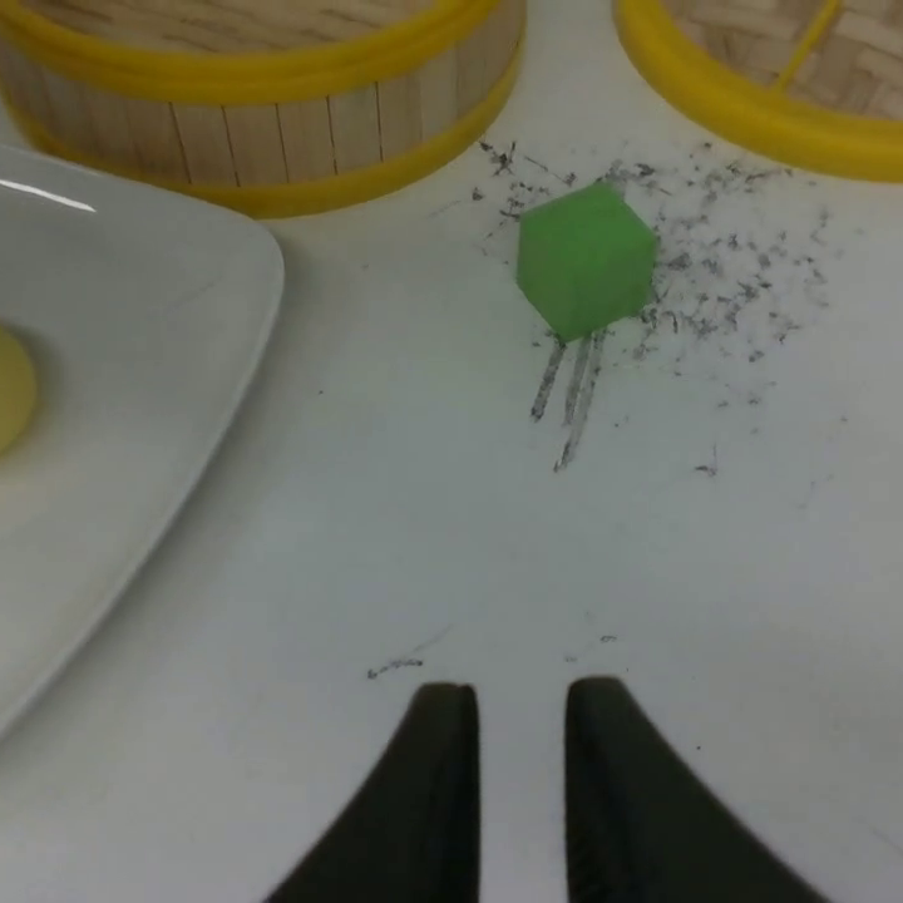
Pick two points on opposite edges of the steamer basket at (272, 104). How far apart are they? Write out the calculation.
True size ~ 18.9 cm
Edges: (8, 108), (501, 108)
Size in pixels = 501 - 8 = 493 px
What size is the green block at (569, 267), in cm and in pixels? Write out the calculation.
True size ~ 5.1 cm
Edges: (521, 288), (652, 232)
Size in pixels = sqrt((652 - 521)**2 + (288 - 232)**2) = 142 px
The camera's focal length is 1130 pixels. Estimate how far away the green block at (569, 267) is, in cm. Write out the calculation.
Depth = focal length * true size / size in pixels = 1130 * 5.1 / 142 = 40.6 cm
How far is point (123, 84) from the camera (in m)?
0.38
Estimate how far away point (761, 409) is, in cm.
38.6
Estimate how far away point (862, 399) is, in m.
0.39
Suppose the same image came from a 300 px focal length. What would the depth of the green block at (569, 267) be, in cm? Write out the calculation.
Depth = focal length * true size / size in pixels = 300 * 5.1 / 142 = 10.8 cm
